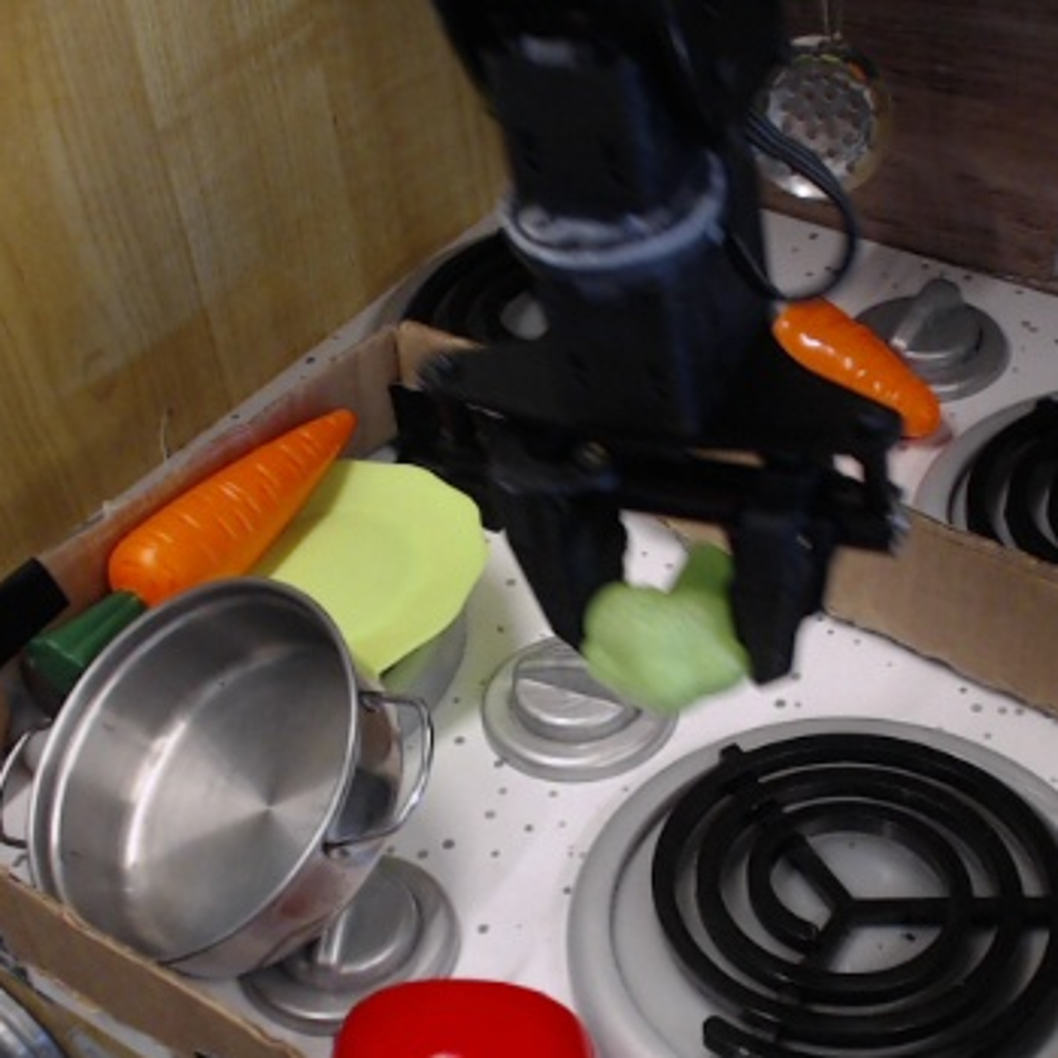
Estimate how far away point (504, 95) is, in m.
0.308
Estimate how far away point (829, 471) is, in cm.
36.6
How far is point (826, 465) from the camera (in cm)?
36.3
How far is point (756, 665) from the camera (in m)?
0.391
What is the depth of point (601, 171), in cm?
31.1
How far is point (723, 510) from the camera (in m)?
0.371
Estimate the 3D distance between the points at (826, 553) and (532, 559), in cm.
6.2
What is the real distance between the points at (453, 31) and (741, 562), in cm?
11.4
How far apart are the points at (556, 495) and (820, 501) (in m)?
0.055
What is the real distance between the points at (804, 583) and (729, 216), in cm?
7.2
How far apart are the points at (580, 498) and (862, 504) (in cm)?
6.2
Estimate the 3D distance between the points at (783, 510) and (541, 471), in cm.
5.4
